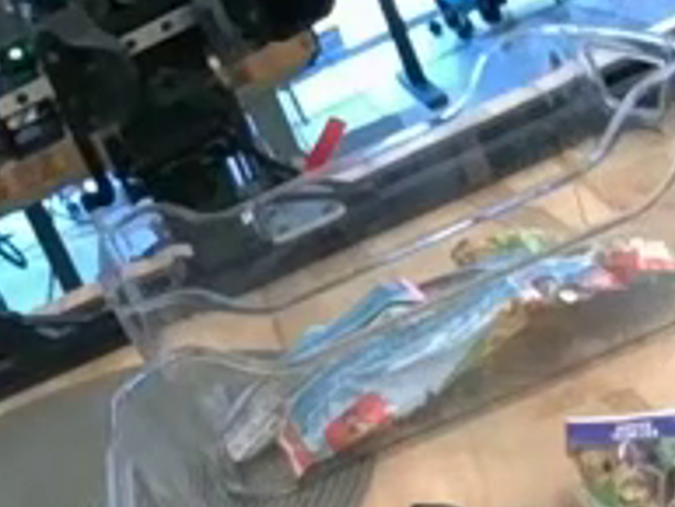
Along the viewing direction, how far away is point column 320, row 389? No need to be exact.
0.52 m
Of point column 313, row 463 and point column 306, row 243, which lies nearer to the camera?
point column 313, row 463
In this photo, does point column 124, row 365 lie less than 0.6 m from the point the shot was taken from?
no
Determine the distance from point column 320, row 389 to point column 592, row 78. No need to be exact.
0.30 m
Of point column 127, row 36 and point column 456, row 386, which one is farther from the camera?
point column 127, row 36
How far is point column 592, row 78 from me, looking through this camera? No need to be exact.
0.73 m
